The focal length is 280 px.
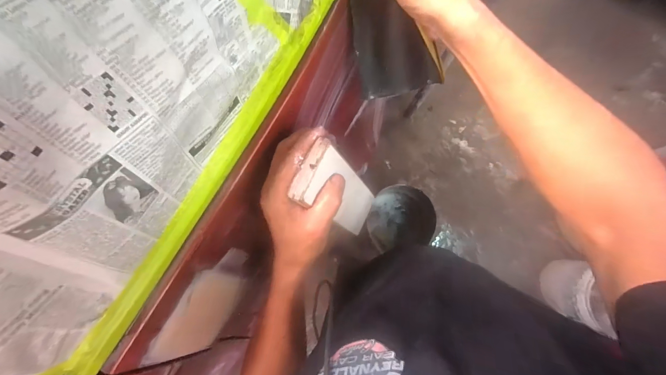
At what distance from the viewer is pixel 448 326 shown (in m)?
0.256

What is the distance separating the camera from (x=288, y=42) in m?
0.288

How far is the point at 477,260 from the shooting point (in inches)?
50.81

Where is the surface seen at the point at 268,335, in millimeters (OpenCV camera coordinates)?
(-79, 180, 341)

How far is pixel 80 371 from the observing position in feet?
0.805

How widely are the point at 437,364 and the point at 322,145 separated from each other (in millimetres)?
206

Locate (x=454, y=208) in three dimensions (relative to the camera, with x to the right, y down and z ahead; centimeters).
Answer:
(63.5, 10.8, 146.6)

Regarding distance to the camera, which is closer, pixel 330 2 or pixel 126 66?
pixel 126 66

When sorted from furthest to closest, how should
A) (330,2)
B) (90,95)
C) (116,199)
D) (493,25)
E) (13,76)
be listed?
(330,2) > (493,25) > (116,199) > (90,95) > (13,76)

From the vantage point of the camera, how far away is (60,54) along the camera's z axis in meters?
0.147

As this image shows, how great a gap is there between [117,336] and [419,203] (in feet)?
3.603

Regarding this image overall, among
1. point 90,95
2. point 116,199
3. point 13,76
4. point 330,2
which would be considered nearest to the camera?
point 13,76

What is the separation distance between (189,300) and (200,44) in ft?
0.824

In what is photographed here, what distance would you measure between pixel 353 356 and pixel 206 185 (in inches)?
8.36

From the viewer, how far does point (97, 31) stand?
0.519 feet

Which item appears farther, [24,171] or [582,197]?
[582,197]

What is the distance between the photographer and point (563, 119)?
0.236 metres

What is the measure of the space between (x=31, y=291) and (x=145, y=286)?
8.0 centimetres

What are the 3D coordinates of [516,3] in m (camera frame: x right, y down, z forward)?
(1.006, -1.008, 1.536)

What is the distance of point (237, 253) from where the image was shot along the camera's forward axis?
0.336 metres

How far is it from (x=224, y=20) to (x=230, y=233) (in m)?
0.206

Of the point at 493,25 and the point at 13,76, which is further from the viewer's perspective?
the point at 493,25

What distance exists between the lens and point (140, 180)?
204mm
